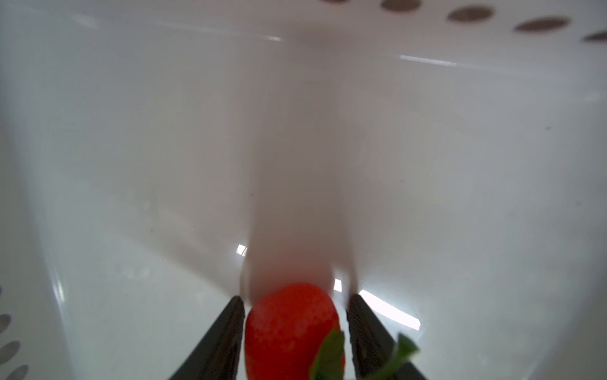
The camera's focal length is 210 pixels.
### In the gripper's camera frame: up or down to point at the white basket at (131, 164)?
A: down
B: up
B

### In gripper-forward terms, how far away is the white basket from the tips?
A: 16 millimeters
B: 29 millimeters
A

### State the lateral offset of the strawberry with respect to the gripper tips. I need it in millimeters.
3 millimeters to the left.

